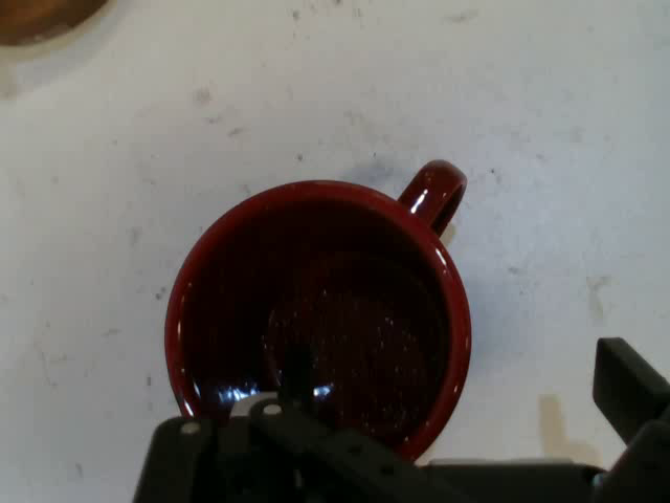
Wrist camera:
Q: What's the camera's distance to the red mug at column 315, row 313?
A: 0.288 metres.
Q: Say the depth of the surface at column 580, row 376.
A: 0.265 metres.
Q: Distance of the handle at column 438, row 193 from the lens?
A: 0.236 metres.
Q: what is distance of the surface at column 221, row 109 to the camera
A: 0.319 metres.
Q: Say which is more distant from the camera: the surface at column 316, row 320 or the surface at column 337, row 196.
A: The surface at column 316, row 320.
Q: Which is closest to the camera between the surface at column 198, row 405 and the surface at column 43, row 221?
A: The surface at column 198, row 405.
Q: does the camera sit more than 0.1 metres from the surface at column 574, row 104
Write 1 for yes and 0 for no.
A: 1
